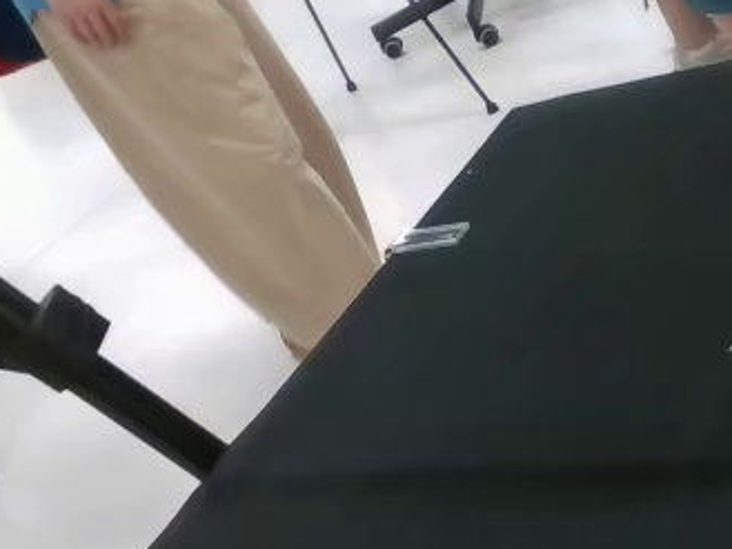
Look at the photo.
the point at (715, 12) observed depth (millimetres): 2440
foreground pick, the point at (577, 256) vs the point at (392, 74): point at (577, 256)
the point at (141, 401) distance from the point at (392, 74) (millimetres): 3044
